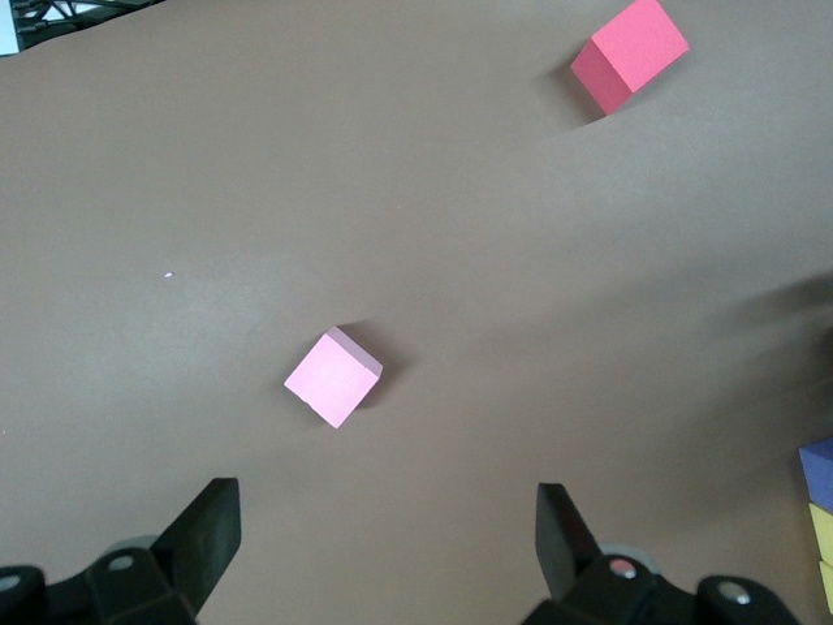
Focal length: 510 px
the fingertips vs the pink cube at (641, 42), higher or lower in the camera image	Lower.
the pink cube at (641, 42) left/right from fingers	0.19 metres right.
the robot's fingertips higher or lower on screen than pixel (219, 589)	Higher.
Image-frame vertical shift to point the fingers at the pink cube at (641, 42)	Up.
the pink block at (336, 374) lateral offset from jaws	0.06 metres left.
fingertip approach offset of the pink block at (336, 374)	0.28 metres.
